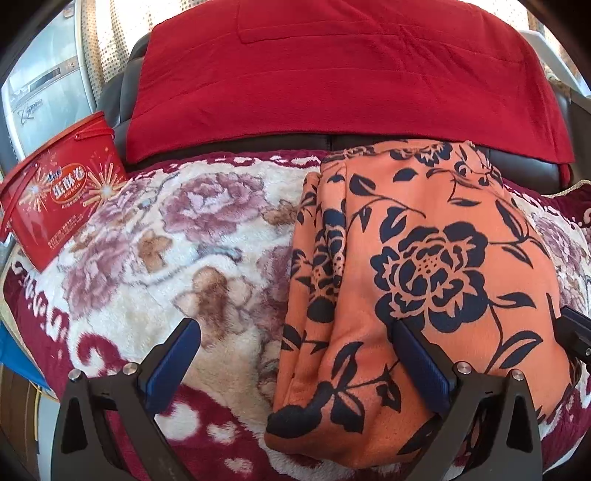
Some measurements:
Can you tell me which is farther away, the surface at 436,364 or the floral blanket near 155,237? floral blanket near 155,237
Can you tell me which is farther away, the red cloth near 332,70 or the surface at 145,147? surface at 145,147
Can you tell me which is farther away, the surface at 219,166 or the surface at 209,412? surface at 219,166
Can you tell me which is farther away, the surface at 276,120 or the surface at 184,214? surface at 276,120
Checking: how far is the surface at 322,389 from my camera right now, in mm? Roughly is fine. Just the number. 84
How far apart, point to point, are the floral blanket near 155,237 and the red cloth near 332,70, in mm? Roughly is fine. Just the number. 412
